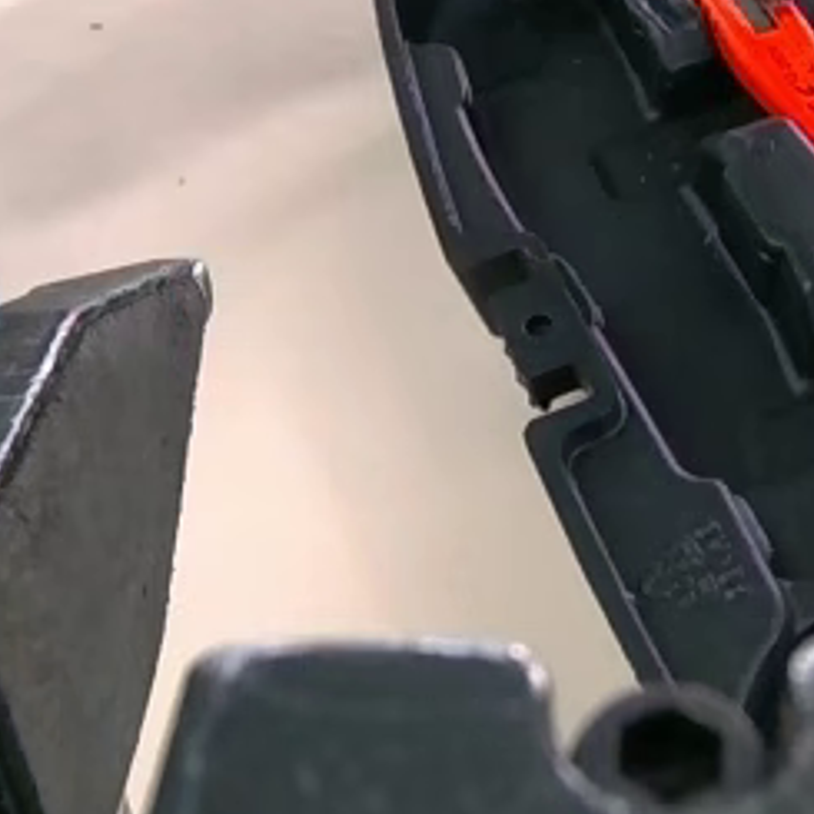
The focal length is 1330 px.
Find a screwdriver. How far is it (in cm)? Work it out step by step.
Location: (765, 41)
Edge pixels: (740, 78), (812, 30)
Size in the image = √((812 - 740)² + (78 - 30)²) = 87 px
Physical size ≈ 1.8 cm
Distance from the camera = focal length · physical size / size in the image = 1330 · 1.8 / 87 = 27.5 cm
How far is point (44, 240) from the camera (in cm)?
27.7
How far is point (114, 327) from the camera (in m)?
0.082
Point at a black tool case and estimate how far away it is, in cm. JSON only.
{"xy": [789, 440], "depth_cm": 22.0}
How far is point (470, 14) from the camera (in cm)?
29.2
